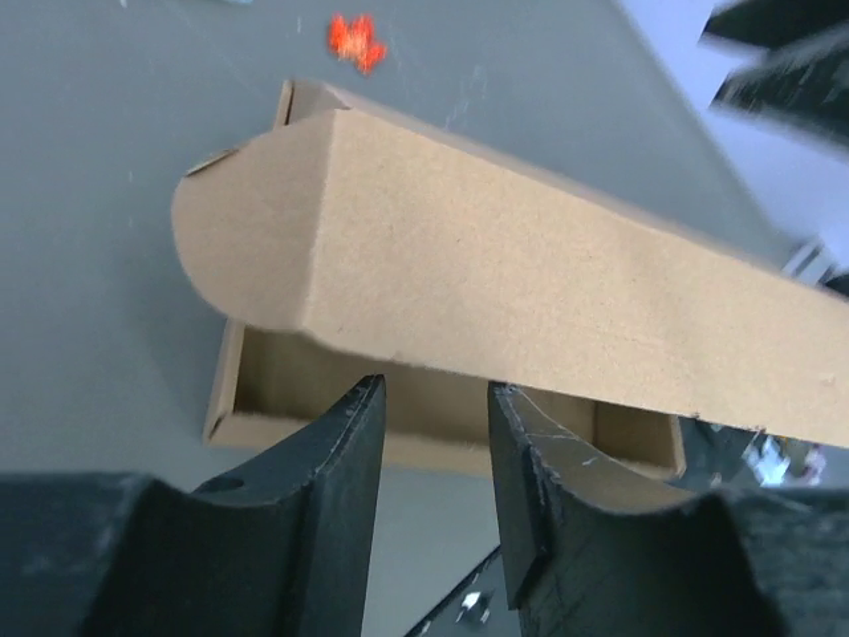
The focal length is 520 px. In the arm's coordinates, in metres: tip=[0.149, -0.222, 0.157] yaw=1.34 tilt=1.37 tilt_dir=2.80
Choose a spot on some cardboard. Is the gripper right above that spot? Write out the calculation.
Cardboard: at (373, 242)
Spot straight below the gripper: (434, 386)
Offset right in the picture ≈ -0.033 m
Offset up in the picture ≈ 0.021 m
Picture right, in the arm's axes = (cos(yaw), sin(yaw)) = (cos(1.34), sin(1.34)) = (0.229, 0.973)
Picture up, in the arm's axes = (-sin(yaw), cos(yaw)) = (-0.973, 0.229)
Move = offset right * picture right + offset up * picture up = -0.033 * (0.229, 0.973) + 0.021 * (-0.973, 0.229) = (-0.028, -0.027) m
Target = tip + move = (0.149, -0.222) + (-0.028, -0.027) = (0.121, -0.249) m
Distance to move = sqrt((-0.028)^2 + (-0.027)^2) = 0.039 m
Lined up (within 0.02 m)? 0.039 >= 0.02, so no
